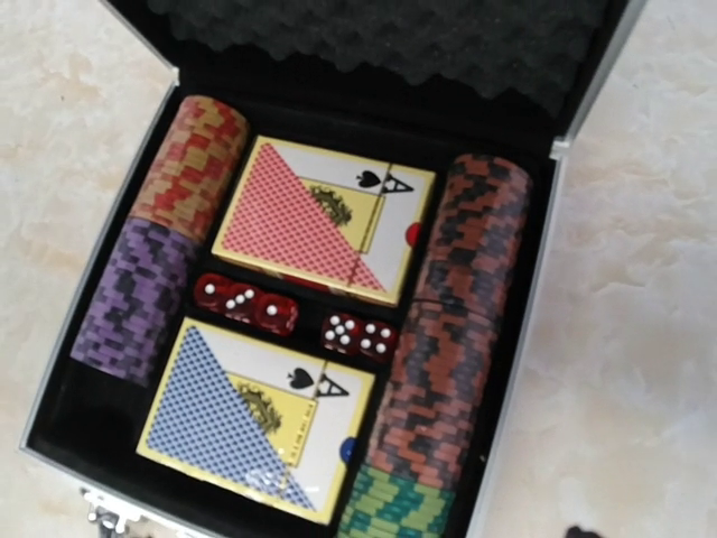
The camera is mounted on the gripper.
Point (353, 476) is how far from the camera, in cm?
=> 22.4 cm.
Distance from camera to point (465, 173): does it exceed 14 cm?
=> Yes.
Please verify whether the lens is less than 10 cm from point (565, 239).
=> No.
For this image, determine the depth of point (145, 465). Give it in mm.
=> 233 mm.
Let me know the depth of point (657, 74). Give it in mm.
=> 295 mm.
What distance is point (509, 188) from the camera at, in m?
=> 0.237 m.
